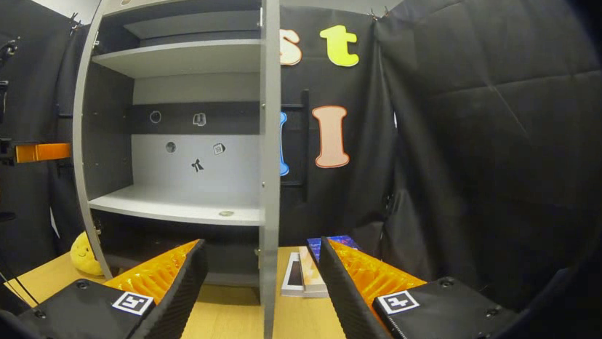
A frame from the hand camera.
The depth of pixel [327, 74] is 103.3 centimeters.
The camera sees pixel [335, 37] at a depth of 101.9 centimeters.
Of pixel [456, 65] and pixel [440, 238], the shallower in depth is pixel [456, 65].
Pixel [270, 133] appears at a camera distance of 22.8 centimeters.
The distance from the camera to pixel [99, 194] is 47.1 centimeters.
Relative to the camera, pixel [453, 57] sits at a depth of 59.5 centimeters.
